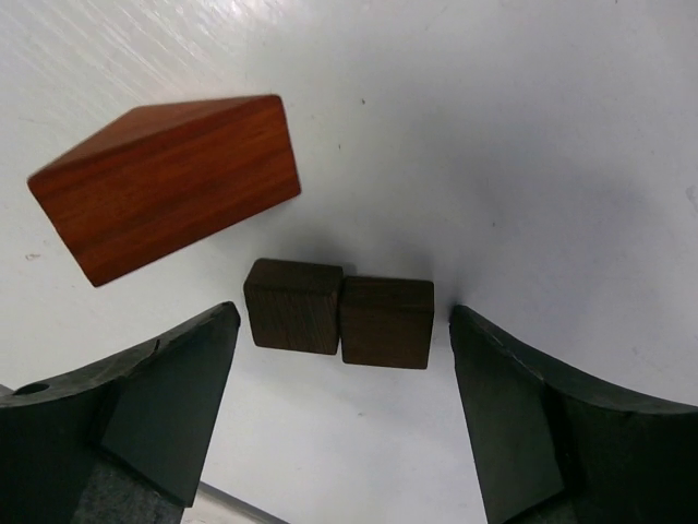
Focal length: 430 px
To bring the reddish-brown block at 170,174 over to the dark brown cube at 291,297, does the robot need to move it down or up in the image?

down

Given that the reddish-brown block at 170,174 won't move, must the dark brown cube at 291,297 go left or right to reach it?

left

